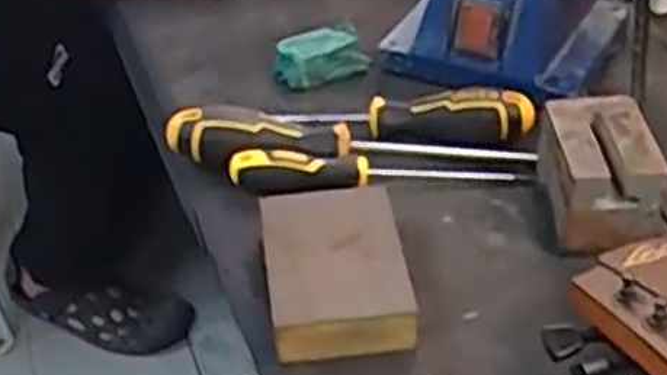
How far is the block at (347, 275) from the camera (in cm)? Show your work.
Edge pixels: (327, 191), (347, 358)
True span ~ 8.6 cm
Apparent span = sqrt((347 - 327)**2 + (358 - 191)**2) = 168 px
Focal length ~ 1000 px
Distance from the camera = focal length * true span / apparent span = 1000 * 8.6 / 168 = 51.2 cm
